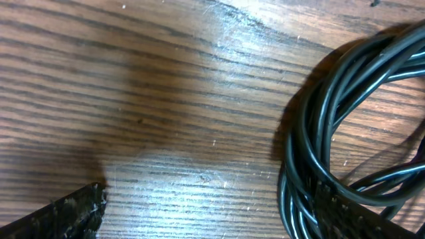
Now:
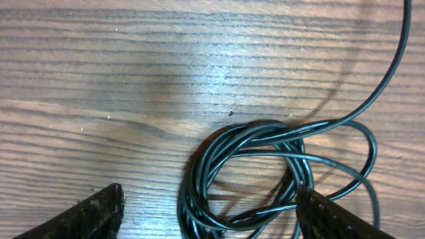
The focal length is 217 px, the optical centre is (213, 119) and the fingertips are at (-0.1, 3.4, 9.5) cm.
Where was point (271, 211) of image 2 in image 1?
[420, 168]
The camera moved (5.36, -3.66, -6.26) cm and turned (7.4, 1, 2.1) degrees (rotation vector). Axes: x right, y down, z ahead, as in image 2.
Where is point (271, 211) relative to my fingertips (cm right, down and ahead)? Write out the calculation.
In image 1: (420, 168)
Lens distortion: small
Without the rotation = (420, 168) rotated by (-7.4, -1, -2.1) degrees = (422, 190)
Disparity in x = 422 - 271 = 151 px
Pixels from centre = 422 - 213 = 209 px
Depth = (focal length × move right - pixels from centre × move ahead) / disparity = (217 × 5.36 - 209 × (-6.26)) / 151 = (1163.12 - (-1308.34)) / 151 = 2471.46 / 151 = 16.4 cm
Right of the camera = (x - centre x) × depth / focal length = (271 - 213) × 16.4 / 217 = 4.4 cm
Down from the camera = (y - centre y) × depth / focal length = (211 - 119) × 16.4 / 217 = 7.0 cm
From the fingertips = (right, down, depth) - fingertips = (4.4, 7.0, 16.4) - (-0.1, 3.4, 9.5) = (4.5, 3.6, 6.9) cm
Would closing now pinch that exact spot? no
